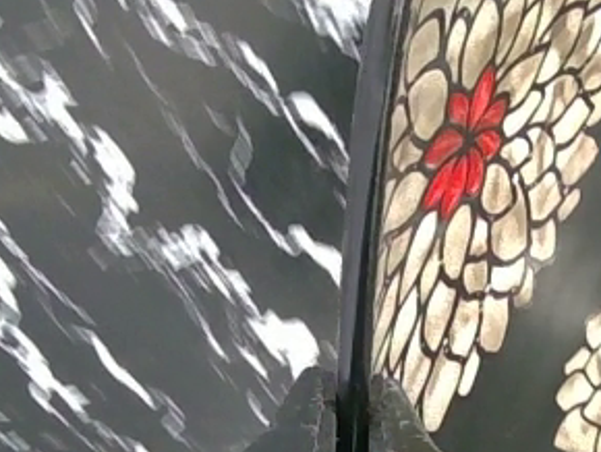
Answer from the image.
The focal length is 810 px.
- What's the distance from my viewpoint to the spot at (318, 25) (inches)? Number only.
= 17.6
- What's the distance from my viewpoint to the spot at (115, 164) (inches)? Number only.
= 19.3
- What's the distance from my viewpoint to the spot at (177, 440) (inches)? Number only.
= 19.5
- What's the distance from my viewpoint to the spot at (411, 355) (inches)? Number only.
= 6.1
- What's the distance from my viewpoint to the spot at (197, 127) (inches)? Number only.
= 18.6
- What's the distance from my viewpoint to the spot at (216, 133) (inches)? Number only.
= 18.5
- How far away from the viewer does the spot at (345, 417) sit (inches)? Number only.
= 4.6
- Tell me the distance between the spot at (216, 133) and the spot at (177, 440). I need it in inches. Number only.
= 7.4
